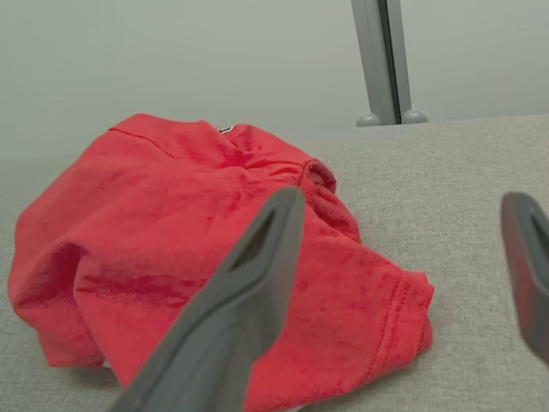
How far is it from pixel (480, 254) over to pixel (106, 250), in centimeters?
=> 18.5 centimetres
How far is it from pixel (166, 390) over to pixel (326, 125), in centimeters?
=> 71.8 centimetres
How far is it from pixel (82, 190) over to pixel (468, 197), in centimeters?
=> 21.9 centimetres
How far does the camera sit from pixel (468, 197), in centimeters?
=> 31.5 centimetres
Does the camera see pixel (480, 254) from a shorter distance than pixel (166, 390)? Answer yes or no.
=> no
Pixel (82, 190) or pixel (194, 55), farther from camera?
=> pixel (194, 55)
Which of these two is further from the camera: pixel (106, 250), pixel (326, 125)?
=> pixel (326, 125)
